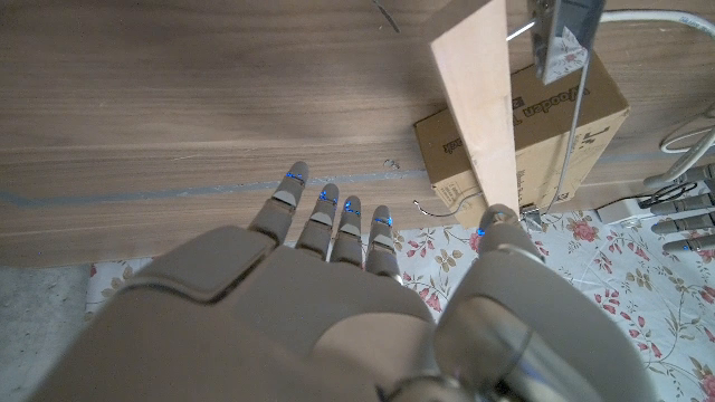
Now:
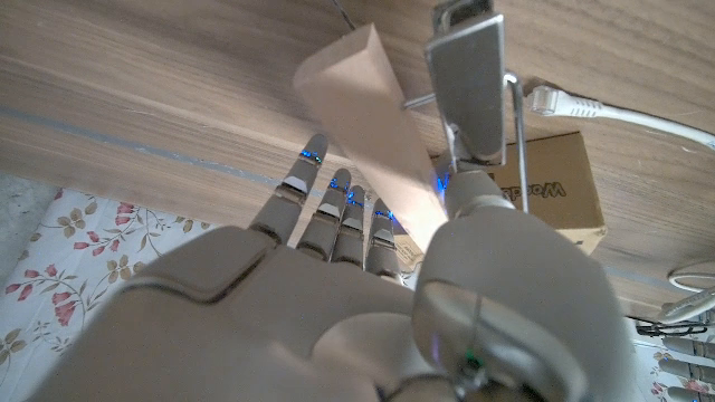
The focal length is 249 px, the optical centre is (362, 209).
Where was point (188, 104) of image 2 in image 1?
[234, 134]
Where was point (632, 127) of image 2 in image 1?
[620, 25]
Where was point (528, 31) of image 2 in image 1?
out of view
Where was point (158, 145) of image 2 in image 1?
[199, 184]
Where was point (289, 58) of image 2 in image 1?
[332, 61]
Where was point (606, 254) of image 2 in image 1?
[608, 144]
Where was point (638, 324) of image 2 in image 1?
[639, 200]
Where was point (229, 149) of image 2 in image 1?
[269, 164]
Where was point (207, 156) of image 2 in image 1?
[246, 179]
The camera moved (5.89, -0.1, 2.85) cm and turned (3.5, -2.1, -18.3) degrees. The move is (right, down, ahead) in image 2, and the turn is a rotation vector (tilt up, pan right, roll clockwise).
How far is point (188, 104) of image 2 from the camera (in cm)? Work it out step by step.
Match in image 1: (234, 134)
Lens distortion: small, but non-square pixels can throw off triangulation
Depth ≈ 20.4 cm
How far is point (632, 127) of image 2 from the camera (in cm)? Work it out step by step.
Match in image 1: (620, 25)
Lens distortion: small, but non-square pixels can throw off triangulation
Depth ≈ 15.2 cm
